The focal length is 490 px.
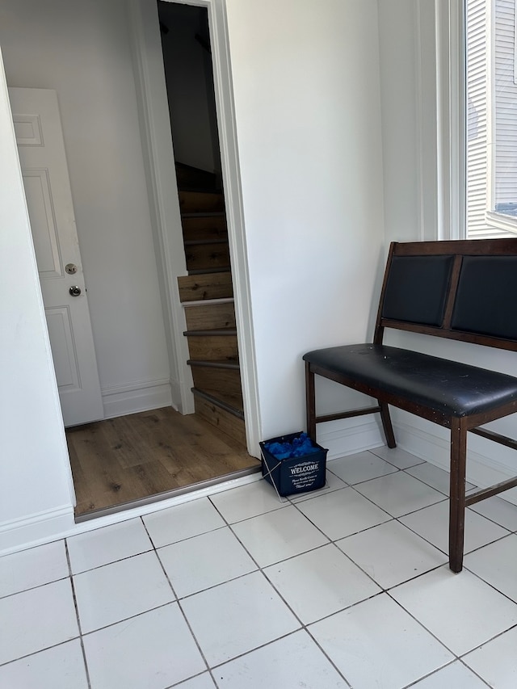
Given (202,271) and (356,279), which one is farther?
(202,271)

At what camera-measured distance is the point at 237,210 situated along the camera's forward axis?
2.10m

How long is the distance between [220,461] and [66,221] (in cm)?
164

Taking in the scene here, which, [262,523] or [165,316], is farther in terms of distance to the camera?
[165,316]

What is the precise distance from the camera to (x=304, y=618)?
1415mm

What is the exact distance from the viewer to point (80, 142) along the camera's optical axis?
9.45 feet

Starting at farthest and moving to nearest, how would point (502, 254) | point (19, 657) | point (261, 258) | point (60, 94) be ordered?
point (60, 94) > point (261, 258) > point (502, 254) > point (19, 657)

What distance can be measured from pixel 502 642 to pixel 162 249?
2.47 m

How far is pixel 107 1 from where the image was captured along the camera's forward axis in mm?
2846

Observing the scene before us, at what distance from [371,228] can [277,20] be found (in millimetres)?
967

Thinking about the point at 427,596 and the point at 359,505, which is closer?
the point at 427,596

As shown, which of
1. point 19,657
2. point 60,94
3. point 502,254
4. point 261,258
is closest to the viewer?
point 19,657

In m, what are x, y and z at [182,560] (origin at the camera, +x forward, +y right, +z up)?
(1.71, -0.26, -0.76)

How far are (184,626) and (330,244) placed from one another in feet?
5.35

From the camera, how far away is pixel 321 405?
238 centimetres

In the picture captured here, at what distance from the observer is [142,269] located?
313 centimetres

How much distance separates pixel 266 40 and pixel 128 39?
134cm

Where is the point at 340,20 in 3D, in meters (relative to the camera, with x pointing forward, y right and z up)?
(2.14, 0.36, 1.42)

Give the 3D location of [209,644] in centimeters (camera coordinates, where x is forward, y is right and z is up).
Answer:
(135, -13, -83)

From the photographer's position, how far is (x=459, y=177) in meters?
1.99

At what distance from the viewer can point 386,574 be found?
5.16 feet

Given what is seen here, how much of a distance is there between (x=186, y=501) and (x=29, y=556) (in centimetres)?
61

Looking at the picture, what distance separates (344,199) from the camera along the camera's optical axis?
2.27 m
